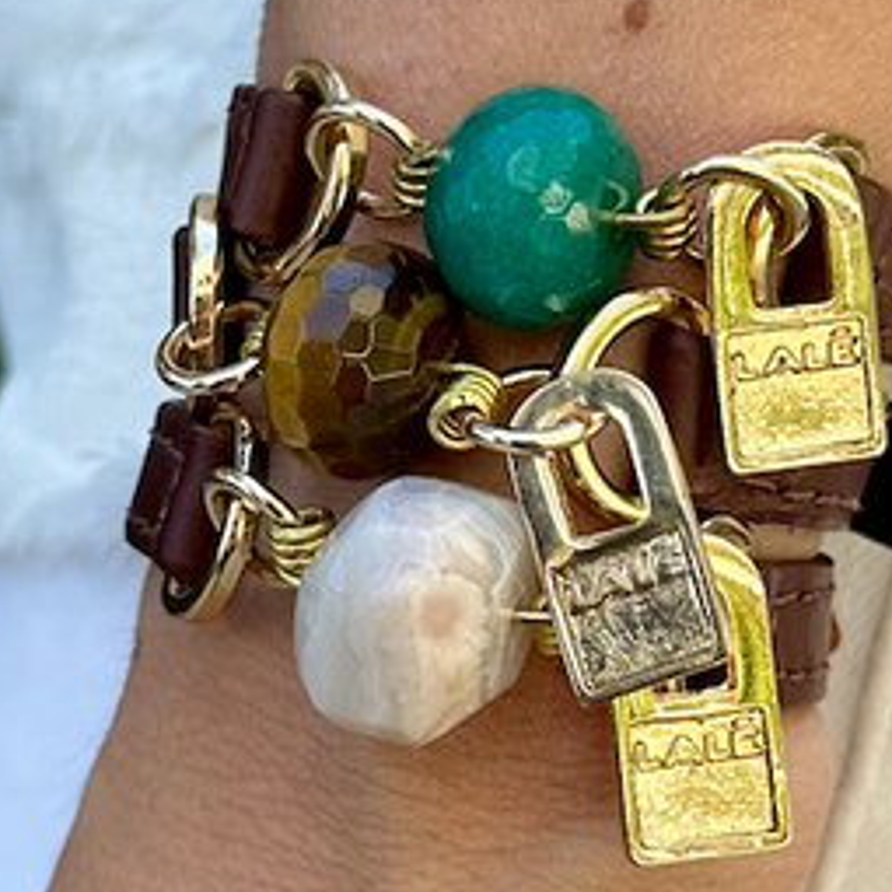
[INFO] viewer distance to the tiger eye bead @ (358, 358): 10.1 inches
[INFO] camera-to-white agate stone distance: 9.6 inches
[INFO] farther of pixel (99, 117) and pixel (690, 802): pixel (99, 117)
[INFO] the green turquoise bead @ (533, 208) depth (from camera): 9.6 inches
[INFO] camera depth of the gold padlock charm @ (795, 341): 9.8 inches
[INFO] d(the gold padlock charm @ (795, 341), the white agate stone @ (414, 610)): 1.5 inches
[INFO] pixel (113, 872) z-depth: 11.0 inches
